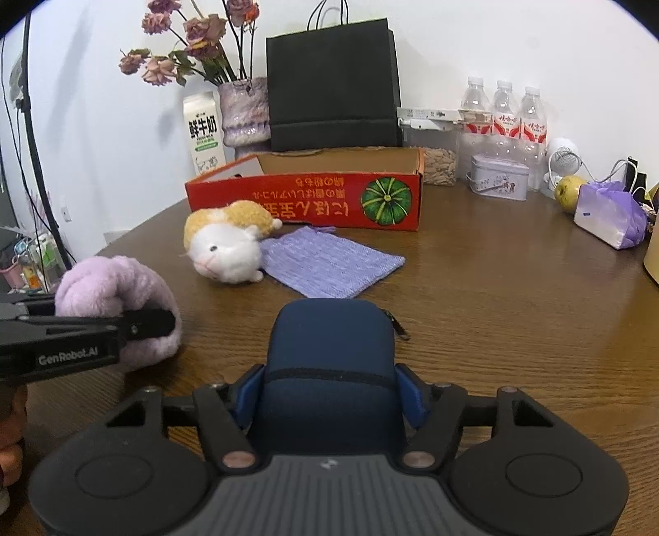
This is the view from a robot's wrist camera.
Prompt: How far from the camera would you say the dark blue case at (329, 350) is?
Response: About 128 mm

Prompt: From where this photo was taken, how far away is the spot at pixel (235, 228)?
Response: About 269 mm

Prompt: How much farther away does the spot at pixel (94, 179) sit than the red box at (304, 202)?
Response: About 550 mm

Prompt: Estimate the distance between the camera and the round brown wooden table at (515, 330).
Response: About 197 mm

